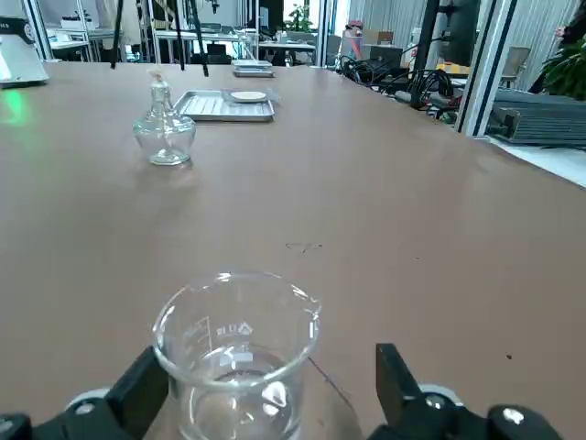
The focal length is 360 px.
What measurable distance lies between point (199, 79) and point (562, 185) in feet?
3.436

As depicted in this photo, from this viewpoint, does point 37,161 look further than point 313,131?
No

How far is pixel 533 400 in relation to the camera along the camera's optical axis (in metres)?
0.186

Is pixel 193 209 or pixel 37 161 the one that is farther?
pixel 37 161

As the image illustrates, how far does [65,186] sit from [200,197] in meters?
0.154

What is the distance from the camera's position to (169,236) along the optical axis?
311 mm

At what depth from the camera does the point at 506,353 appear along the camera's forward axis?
0.699ft

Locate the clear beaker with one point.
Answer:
(236, 353)

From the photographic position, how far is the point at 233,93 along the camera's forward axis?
85.6 centimetres

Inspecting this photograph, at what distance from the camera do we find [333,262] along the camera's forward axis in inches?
11.33

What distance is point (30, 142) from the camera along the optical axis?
51.5cm

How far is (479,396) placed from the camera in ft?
0.611

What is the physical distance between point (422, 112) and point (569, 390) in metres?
0.771

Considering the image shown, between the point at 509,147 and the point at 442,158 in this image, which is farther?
the point at 509,147

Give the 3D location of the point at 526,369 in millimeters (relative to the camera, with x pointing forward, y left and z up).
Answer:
(203, -134, -86)

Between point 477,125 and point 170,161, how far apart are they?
53.3 cm

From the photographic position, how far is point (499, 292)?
10.40 inches

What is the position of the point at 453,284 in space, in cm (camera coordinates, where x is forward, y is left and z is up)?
(27.0, -12.2, -4.8)
